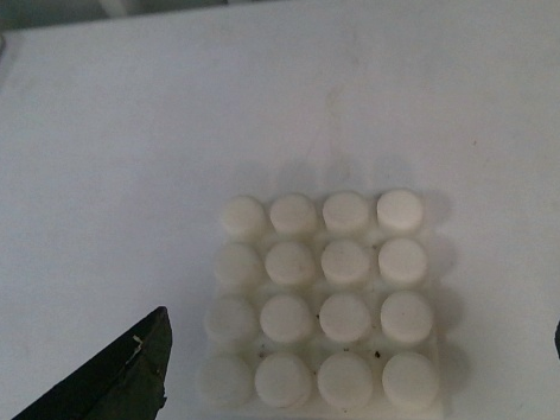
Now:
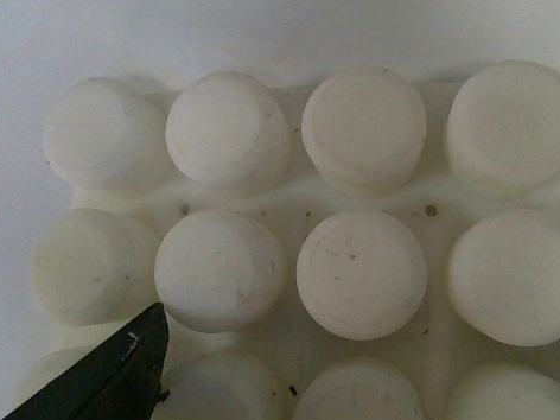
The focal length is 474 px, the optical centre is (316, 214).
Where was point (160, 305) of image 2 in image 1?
on the gripper
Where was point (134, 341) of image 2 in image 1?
on the gripper
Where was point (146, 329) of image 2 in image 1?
on the gripper
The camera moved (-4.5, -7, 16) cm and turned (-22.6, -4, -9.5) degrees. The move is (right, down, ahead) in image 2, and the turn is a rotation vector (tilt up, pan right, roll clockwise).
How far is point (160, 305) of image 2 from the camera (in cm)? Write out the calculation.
Same point in image 1: it moves with the camera, so can't triangulate
Depth ≈ 9.6 cm
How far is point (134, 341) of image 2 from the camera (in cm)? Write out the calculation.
Same point in image 1: it moves with the camera, so can't triangulate
Depth ≈ 8.5 cm
